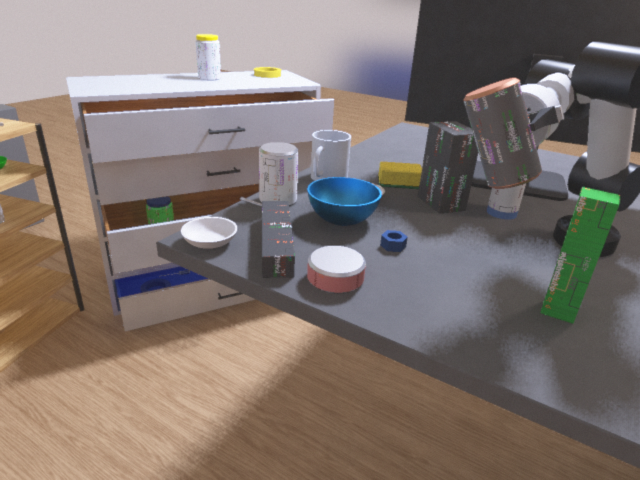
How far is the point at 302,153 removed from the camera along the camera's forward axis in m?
1.718

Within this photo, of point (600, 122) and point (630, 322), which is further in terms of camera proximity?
point (600, 122)

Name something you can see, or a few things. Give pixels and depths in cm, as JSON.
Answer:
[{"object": "can", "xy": [278, 172], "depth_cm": 87.9}, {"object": "bowl", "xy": [209, 232], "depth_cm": 80.5}, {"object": "box", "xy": [580, 253], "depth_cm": 59.6}]

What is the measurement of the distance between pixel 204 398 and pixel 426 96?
3.517 feet

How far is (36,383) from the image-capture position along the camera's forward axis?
146.2 centimetres

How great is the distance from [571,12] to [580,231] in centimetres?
58.2

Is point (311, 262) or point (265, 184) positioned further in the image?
point (265, 184)

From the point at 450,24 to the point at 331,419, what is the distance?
3.586ft

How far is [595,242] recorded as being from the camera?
1.910ft

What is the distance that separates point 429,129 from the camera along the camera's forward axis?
92.7 cm

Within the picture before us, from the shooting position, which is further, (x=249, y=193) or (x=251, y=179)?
(x=249, y=193)

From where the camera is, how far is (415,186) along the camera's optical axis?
103.5 centimetres

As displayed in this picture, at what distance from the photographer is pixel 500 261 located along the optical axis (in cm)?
77.6

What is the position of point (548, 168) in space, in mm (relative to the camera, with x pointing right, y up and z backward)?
(583, 183, -1205)

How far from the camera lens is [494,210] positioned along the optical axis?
3.036 ft

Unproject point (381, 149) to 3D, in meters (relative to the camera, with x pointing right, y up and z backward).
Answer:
(0.166, 0.245, -1.276)

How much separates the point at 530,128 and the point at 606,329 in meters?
0.292

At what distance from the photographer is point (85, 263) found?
2072mm
